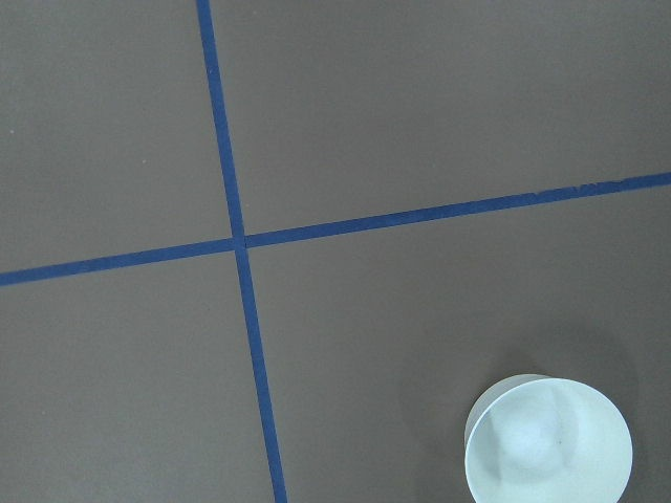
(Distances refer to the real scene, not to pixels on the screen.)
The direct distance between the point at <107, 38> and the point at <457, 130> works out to 28cm.
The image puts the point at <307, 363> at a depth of 39cm.
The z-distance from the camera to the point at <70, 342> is 39cm.
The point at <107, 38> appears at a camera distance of 37cm.
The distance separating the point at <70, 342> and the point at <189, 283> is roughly 11cm.
